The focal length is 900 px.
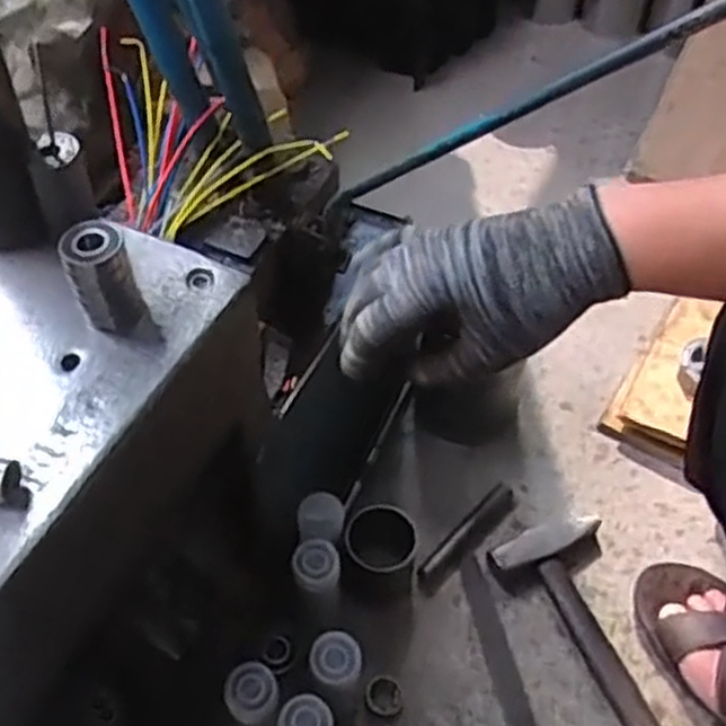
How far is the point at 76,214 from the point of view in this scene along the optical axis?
0.600 metres

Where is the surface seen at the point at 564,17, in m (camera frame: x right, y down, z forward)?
(0.362, -0.623, 1.607)

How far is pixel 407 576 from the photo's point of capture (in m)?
0.919

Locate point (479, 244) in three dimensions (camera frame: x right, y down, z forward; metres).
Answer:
(0.061, -0.063, 0.476)

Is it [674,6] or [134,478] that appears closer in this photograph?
[134,478]

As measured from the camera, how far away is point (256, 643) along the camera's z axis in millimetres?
872

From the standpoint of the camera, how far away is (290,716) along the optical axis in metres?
0.735

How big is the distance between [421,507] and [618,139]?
678mm

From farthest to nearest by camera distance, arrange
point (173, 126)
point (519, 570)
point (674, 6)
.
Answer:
point (674, 6) > point (519, 570) > point (173, 126)

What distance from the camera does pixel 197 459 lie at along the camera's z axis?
0.847m

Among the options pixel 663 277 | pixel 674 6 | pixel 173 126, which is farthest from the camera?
pixel 674 6

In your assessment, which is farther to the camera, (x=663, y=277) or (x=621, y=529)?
(x=621, y=529)

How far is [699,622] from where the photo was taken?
0.868 m

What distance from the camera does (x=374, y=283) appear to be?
1.687 feet

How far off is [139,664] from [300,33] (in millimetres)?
1073

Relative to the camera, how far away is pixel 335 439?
3.280 ft

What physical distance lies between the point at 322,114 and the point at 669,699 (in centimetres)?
98.2

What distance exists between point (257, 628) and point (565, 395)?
1.508 ft

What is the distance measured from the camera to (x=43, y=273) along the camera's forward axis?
0.616 m

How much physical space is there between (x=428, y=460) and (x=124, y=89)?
20.55 inches

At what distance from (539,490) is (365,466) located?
0.192m

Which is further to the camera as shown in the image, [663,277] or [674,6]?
[674,6]

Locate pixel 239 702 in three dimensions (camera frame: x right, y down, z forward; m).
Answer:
(-0.102, 0.277, 0.747)
